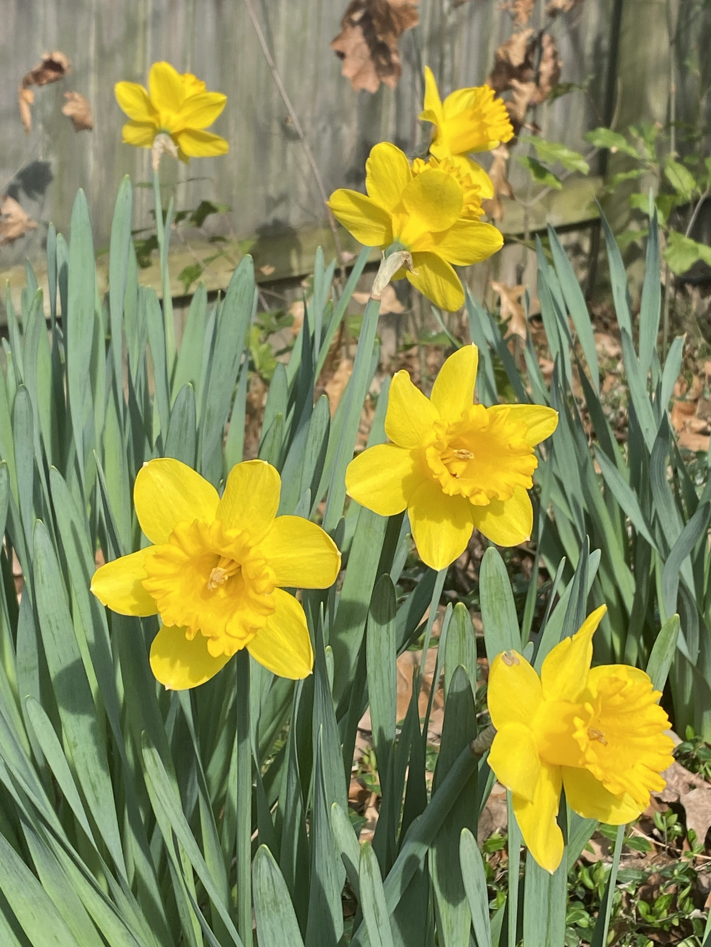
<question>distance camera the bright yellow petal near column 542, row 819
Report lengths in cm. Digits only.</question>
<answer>47.7</answer>
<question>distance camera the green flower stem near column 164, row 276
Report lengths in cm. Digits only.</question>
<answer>70.2</answer>
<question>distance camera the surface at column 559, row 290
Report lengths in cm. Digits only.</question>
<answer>72.2</answer>
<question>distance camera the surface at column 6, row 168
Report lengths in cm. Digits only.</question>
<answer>104.2</answer>
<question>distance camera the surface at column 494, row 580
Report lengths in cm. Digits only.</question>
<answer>51.5</answer>
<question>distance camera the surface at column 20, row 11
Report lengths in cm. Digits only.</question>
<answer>100.3</answer>
